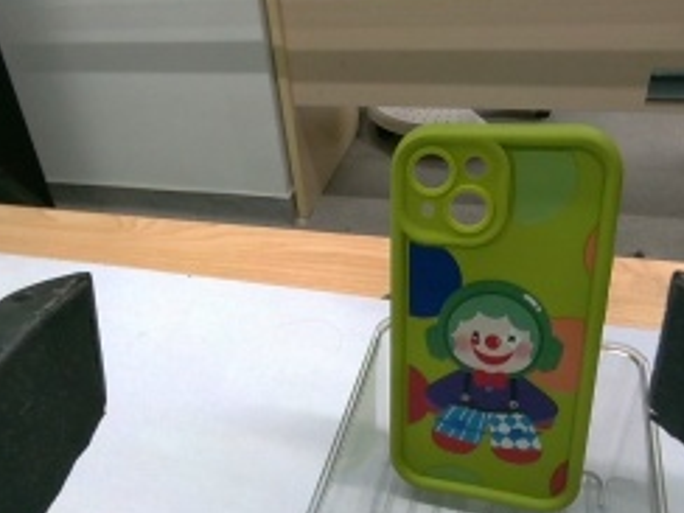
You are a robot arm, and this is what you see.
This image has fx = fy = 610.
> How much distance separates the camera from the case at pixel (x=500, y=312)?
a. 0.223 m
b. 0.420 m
a
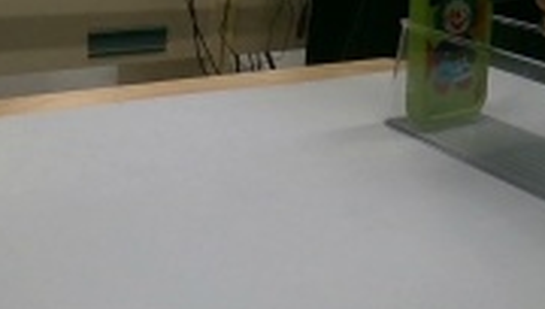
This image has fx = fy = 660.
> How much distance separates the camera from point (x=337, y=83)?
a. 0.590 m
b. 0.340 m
a
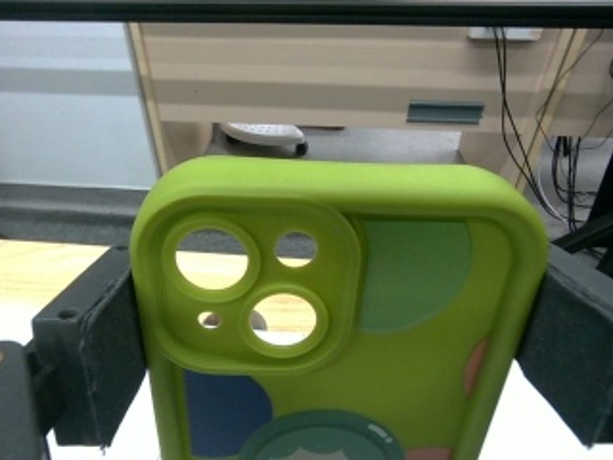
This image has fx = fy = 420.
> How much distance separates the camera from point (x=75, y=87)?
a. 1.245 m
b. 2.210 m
a
